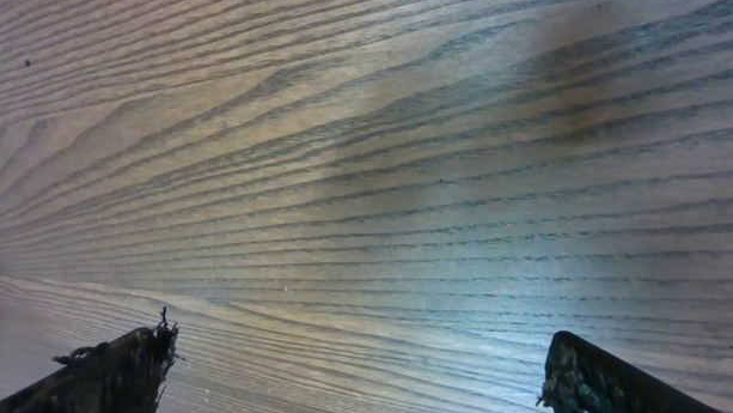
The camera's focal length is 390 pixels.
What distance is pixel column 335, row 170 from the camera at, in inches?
Pixel column 335, row 170 lies at roughly 6.5 inches from the camera.
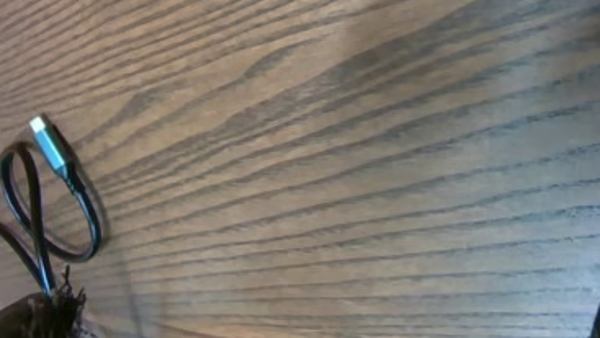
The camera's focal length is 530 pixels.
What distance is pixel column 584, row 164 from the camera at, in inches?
Pixel column 584, row 164 lies at roughly 5.5 inches from the camera.
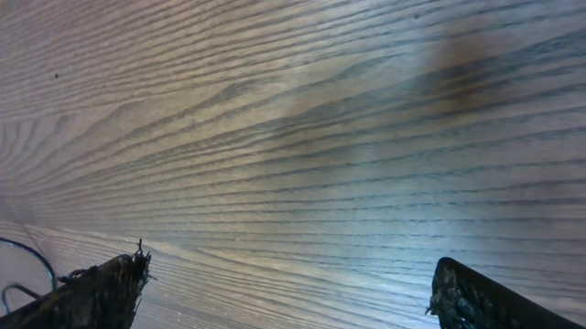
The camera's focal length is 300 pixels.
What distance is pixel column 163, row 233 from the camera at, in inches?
Pixel column 163, row 233 lies at roughly 9.8 inches from the camera.
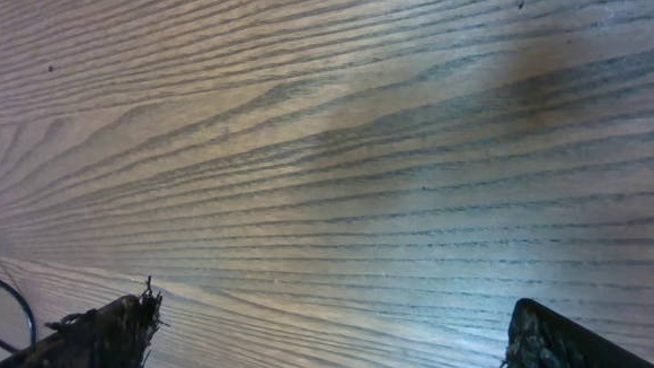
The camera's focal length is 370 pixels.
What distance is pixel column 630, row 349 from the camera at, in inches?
Pixel column 630, row 349 lies at roughly 5.5 inches from the camera.
